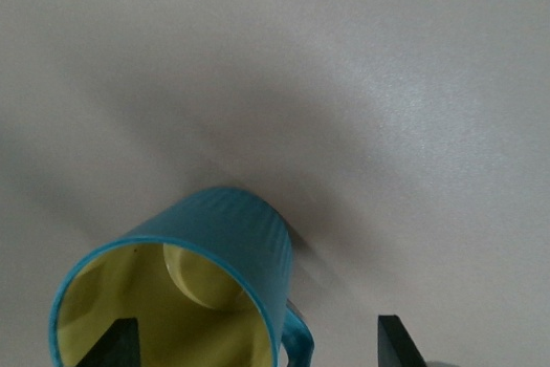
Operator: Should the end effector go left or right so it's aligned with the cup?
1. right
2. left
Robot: 2.
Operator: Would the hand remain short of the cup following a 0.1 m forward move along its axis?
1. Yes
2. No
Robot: 2.
